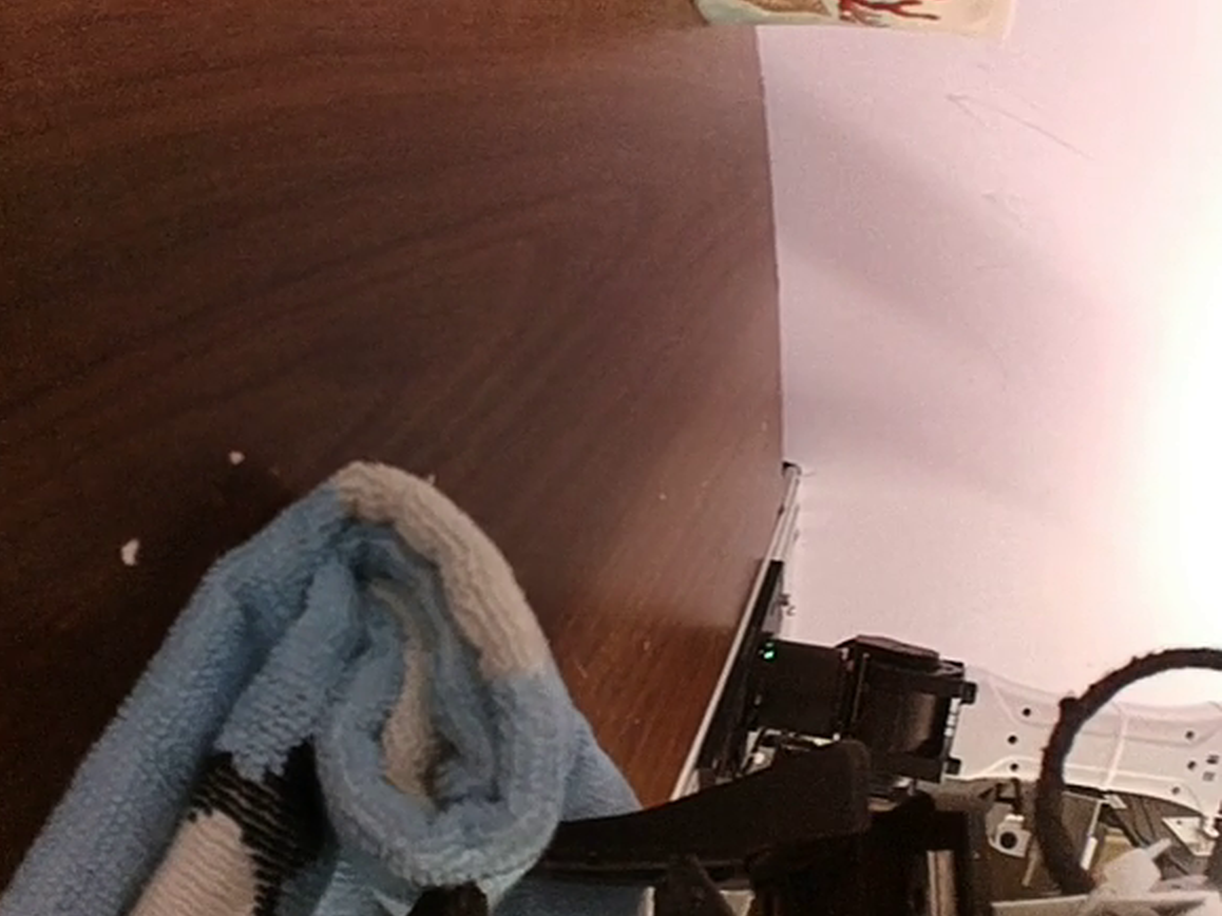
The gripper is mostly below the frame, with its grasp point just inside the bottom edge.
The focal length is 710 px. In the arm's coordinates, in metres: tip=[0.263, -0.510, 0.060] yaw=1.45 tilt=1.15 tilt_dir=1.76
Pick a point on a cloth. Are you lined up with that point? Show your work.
Cloth: at (351, 735)
Where the gripper would land, going straight down: (311, 796)
Offset right in the image ≈ -0.013 m (measured in the arm's xy plane; from this camera angle, the point appears right of the landing spot)
Offset up in the image ≈ 0.025 m
Image right, in the arm's axes = (cos(yaw), sin(yaw)) = (cos(1.45), sin(1.45)) = (0.121, 0.993)
Image up, in the arm's axes = (-sin(yaw), cos(yaw)) = (-0.993, 0.121)
Move = offset right · image right + offset up · image up = -0.013 · (0.121, 0.993) + 0.025 · (-0.993, 0.121) = (-0.026, -0.010) m
Goal = tip + move = (0.263, -0.510) + (-0.026, -0.010) = (0.237, -0.520) m
Distance to move = √((-0.026)² + (-0.010)²) = 0.028 m
Lined up (within 0.02 m)? 0.028 ≥ 0.02, so no
